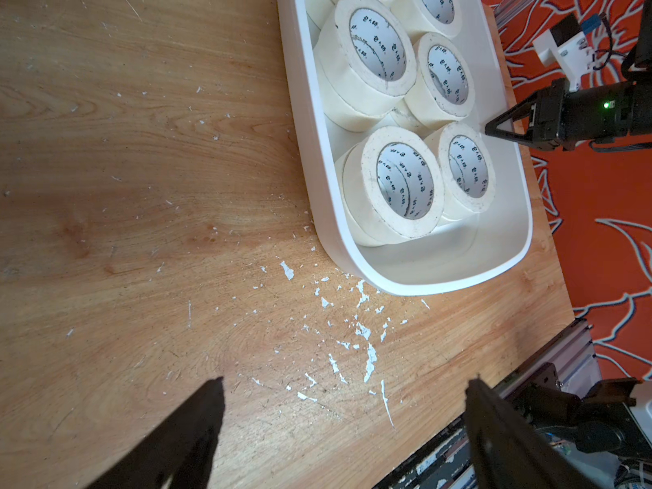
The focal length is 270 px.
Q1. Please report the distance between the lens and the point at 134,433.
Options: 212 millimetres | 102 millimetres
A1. 212 millimetres

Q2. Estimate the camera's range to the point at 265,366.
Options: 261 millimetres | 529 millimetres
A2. 261 millimetres

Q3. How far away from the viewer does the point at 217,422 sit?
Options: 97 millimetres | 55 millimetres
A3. 97 millimetres

